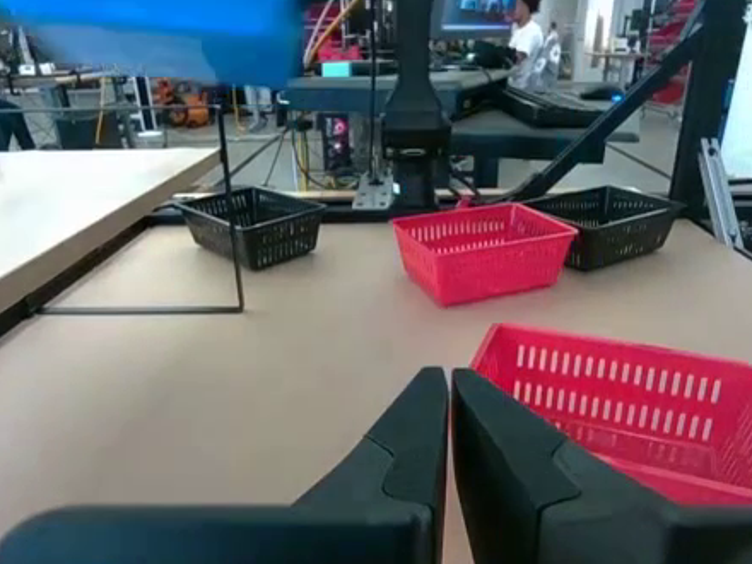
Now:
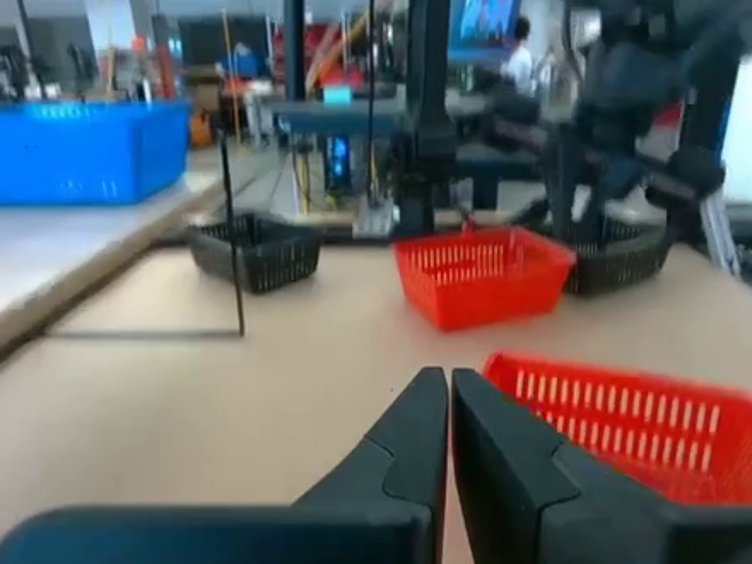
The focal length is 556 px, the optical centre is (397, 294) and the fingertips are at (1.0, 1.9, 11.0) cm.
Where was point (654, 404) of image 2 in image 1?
[656, 376]
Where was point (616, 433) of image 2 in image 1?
[617, 405]
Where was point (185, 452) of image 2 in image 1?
[185, 429]
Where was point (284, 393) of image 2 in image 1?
[285, 369]
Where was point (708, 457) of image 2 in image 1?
[709, 427]
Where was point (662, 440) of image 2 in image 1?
[663, 411]
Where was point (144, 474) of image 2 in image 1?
[143, 452]
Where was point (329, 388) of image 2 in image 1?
[330, 363]
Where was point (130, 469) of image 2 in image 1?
[129, 447]
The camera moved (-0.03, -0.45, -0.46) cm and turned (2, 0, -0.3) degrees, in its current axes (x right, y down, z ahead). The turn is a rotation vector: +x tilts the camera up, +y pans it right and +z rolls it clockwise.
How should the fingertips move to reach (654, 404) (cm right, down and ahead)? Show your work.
Match in image 1: (656, 376)
Lens distortion: small
With the camera's turn undone = (656, 376) rotated by (-2, 0, 0.3) degrees = (657, 397)
Parallax in y = 397 - 404 = -7 px, too small to triangulate
Estimated depth ≈ 30.1 cm
Right of the camera = (x - centre x) × depth / focal length = (654 - 397) × 30.1 / 556 = 13.9 cm
Down from the camera = (y - centre y) × depth / focal length = (404 - 294) × 30.1 / 556 = 6.0 cm
From the fingertips = (right, down, depth) - fingertips = (13.9, 6.0, 30.1) - (1.0, 1.9, 11.0) = (12.9, 4.1, 19.1) cm
Between the fingers? no
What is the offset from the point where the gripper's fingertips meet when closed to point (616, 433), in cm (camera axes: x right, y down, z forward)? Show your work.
Match in image 1: (617, 405)
Lens distortion: small
With the camera's turn undone = (617, 405) rotated by (-2, 0, 0.3) degrees = (618, 426)
Parallax in y = 426 - 433 = -7 px, too small to triangulate
Estimated depth ≈ 31.2 cm
Right of the camera = (x - centre x) × depth / focal length = (616 - 397) × 31.2 / 556 = 12.3 cm
Down from the camera = (y - centre y) × depth / focal length = (433 - 294) × 31.2 / 556 = 7.8 cm
From the fingertips = (right, down, depth) - fingertips = (12.3, 7.8, 31.2) - (1.0, 1.9, 11.0) = (11.3, 5.9, 20.2) cm
Between the fingers? no
